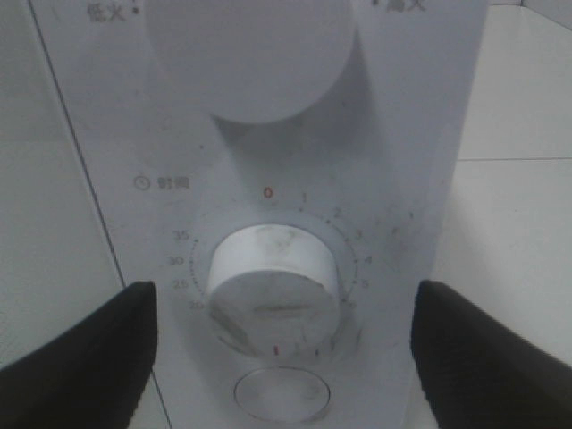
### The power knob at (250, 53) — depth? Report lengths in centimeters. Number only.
8.3

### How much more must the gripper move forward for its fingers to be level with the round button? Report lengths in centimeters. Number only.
3.0

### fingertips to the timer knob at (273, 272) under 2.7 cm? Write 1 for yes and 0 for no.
1

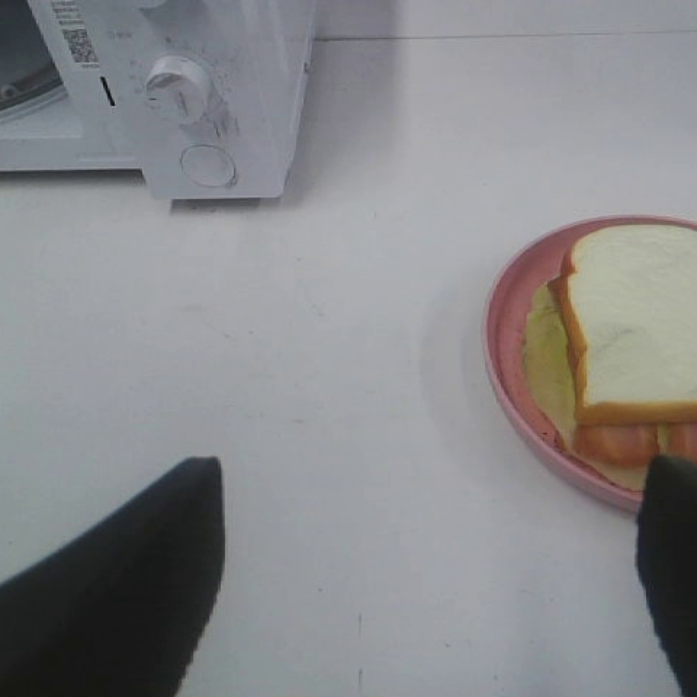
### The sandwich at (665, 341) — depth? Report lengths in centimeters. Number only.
38.7

